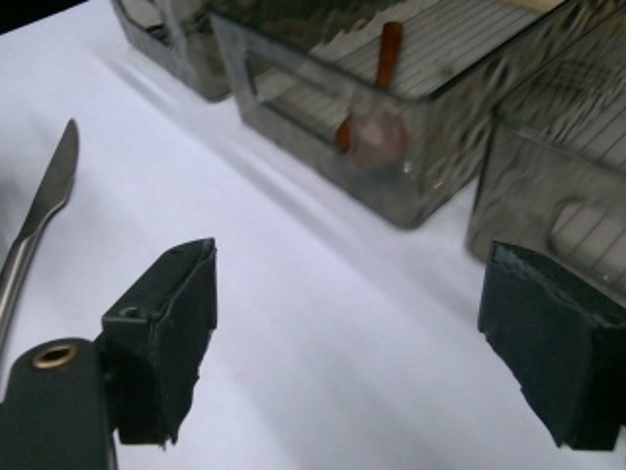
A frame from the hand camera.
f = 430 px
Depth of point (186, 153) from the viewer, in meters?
0.275

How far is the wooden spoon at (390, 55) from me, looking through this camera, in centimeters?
30.4

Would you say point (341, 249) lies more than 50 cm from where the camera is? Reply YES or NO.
NO

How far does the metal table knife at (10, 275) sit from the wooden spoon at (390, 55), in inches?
10.8

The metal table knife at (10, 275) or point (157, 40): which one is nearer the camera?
metal table knife at (10, 275)

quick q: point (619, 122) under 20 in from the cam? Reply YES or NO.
YES

